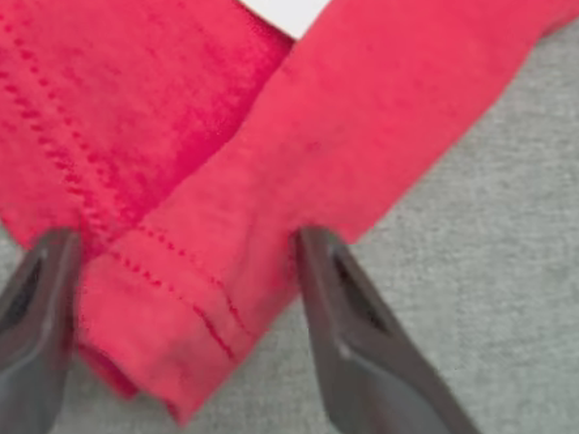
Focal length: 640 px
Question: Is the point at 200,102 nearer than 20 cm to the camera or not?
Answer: Yes.

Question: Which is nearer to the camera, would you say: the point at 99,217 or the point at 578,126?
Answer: The point at 99,217.

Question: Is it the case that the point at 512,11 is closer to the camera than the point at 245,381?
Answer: No.

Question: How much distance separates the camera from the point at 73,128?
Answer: Approx. 10.3 cm.

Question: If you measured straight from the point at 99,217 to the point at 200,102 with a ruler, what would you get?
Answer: Approx. 2.7 cm.

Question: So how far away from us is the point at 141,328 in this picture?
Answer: Approx. 9.5 cm.

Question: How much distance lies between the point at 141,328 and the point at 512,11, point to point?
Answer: Approx. 10.0 cm.

